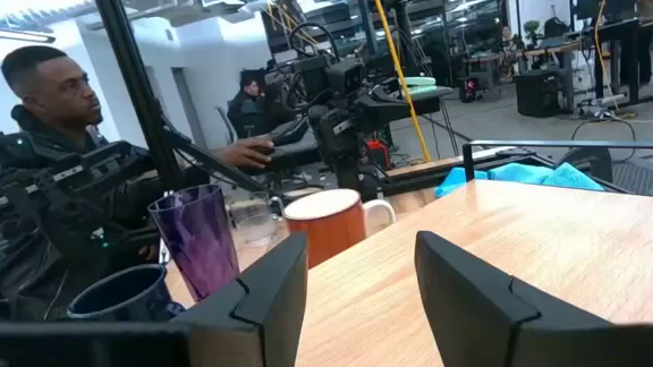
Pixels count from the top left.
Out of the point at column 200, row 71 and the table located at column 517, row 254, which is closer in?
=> The table located at column 517, row 254
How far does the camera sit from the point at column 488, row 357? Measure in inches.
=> 2.7 in
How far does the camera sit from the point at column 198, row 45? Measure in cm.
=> 508.7 cm
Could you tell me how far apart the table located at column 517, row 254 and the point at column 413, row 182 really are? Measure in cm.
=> 57.0 cm
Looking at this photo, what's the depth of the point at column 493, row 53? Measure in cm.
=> 516.3 cm
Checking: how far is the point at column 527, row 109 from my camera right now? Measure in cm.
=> 480.6 cm
